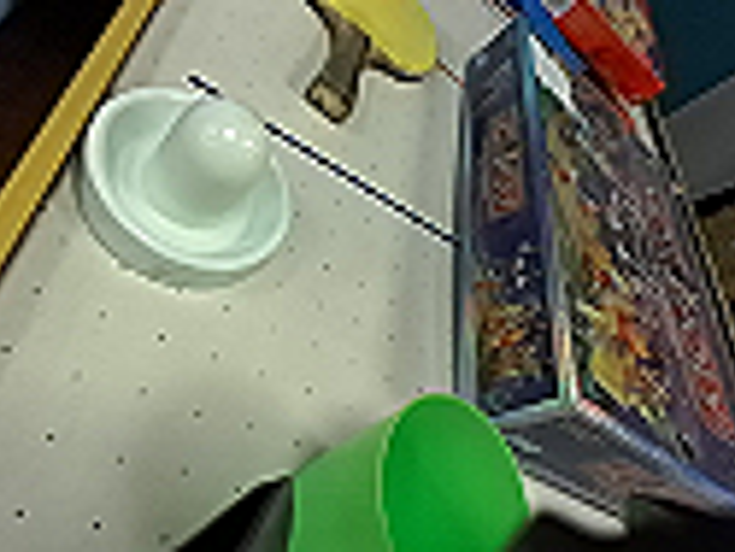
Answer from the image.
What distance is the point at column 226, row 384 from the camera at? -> 24.6 cm.
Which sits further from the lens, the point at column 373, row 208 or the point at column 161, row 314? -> The point at column 373, row 208.
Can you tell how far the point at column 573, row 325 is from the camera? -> 29.8 cm.
